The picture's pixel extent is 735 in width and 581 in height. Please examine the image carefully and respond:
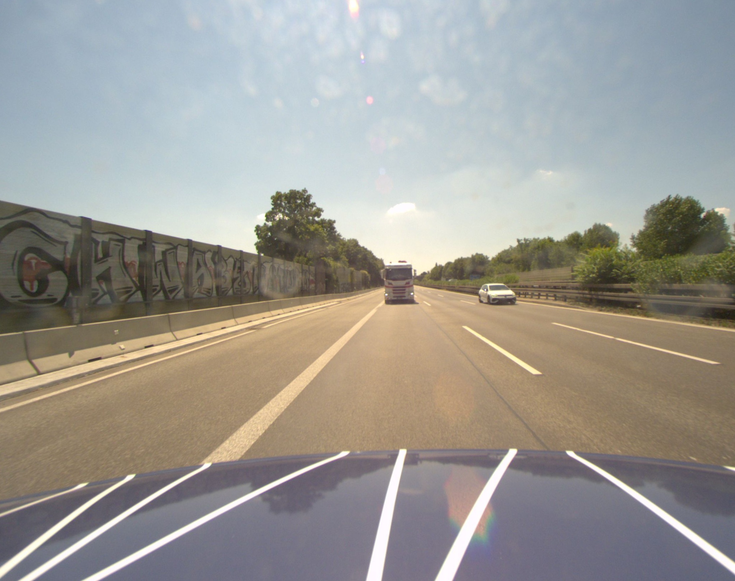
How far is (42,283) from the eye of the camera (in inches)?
316

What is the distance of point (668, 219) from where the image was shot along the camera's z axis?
41.8m

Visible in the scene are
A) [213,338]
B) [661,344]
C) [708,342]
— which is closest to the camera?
[708,342]

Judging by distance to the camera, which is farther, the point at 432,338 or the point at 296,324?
the point at 296,324

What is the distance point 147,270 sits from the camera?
10912 mm

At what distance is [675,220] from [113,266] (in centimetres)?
6044

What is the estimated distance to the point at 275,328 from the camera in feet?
45.8

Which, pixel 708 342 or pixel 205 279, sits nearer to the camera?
pixel 708 342

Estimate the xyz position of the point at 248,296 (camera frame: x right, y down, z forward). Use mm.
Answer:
(-5948, 310, 17475)

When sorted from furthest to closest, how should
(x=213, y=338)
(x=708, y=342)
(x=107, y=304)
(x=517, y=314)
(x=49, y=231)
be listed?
(x=517, y=314) > (x=213, y=338) > (x=107, y=304) > (x=49, y=231) > (x=708, y=342)

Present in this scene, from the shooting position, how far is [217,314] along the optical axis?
12.5 m

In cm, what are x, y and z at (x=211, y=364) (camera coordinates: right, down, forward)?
(-347, 167, 782)

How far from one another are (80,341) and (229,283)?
331 inches

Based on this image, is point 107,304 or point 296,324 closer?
point 107,304

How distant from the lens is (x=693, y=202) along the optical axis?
41.6 m

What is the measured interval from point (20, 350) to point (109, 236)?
420 centimetres

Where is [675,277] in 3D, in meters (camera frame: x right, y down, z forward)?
(11.27, -0.46, 10.71)

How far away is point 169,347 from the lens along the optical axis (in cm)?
969

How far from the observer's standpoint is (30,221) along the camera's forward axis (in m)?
7.83

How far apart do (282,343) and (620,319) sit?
1334 centimetres

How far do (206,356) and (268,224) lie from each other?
3427cm

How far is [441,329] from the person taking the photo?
1177 cm

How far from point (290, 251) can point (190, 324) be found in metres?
27.3
